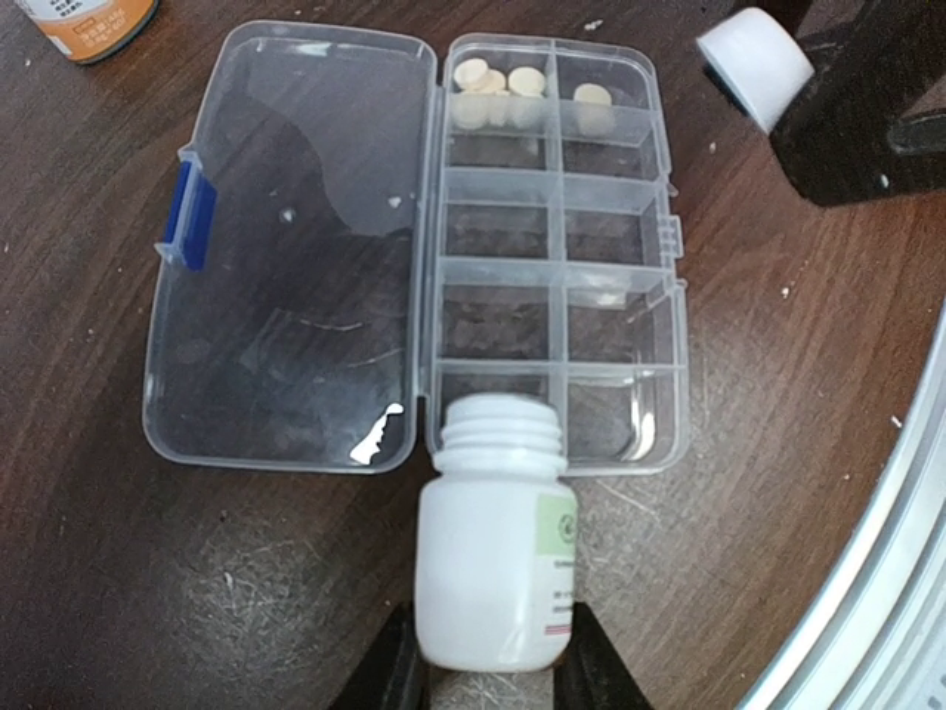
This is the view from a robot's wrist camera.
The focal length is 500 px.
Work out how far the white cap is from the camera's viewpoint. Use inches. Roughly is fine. 2
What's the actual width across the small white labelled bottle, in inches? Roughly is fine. 1
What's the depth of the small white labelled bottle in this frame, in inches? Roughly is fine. 3
